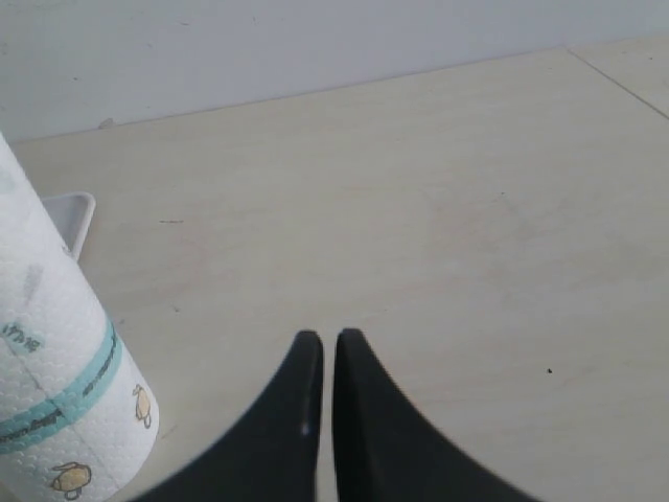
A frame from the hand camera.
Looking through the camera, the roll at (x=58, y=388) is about 231 mm away.
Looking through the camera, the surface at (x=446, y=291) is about 352 mm away.
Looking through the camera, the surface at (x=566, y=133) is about 496 mm away.
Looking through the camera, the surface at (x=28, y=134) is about 646 mm away.
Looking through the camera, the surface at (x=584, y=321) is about 317 mm away.
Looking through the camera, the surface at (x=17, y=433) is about 225 mm away.
